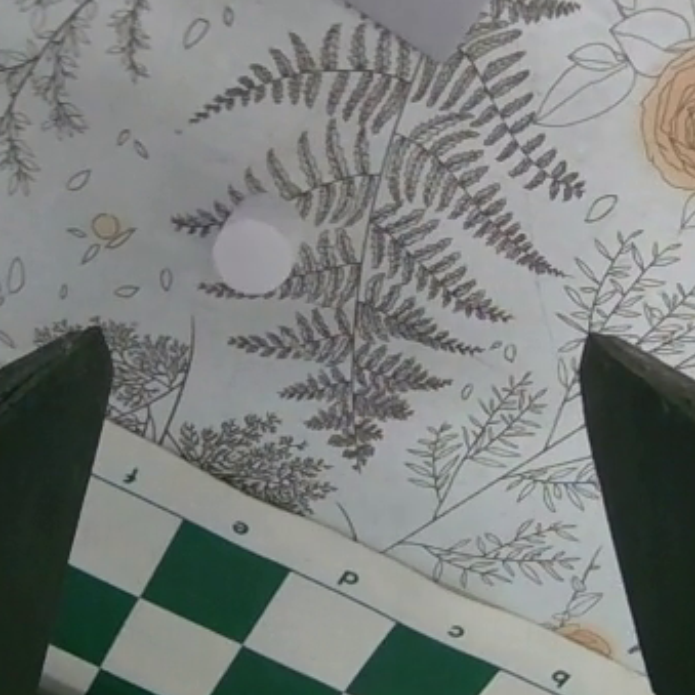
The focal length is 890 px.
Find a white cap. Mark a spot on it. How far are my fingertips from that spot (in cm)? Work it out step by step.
Where the fingertips would meet: pixel (337, 350), depth ≈ 14.9 cm
White cap: pixel (259, 234), depth ≈ 21.1 cm
Forward = object depth - fingertip depth = 21.1 - 14.9 = 6.2 cm
Right of the fingertips ≈ -2.0 cm
Down from the fingertips ≈ -2.0 cm
Total distance = sqrt(forward^2 + right^2 + down^2) = sqrt(6.2^2 + (-2.0)^2 + (-2.0)^2) = 6.8 cm
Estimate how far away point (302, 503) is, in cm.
26.3
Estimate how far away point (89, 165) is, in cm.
23.1
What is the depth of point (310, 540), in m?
0.266
